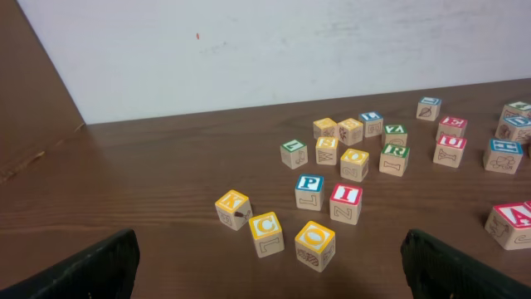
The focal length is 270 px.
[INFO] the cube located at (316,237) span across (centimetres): 4.1
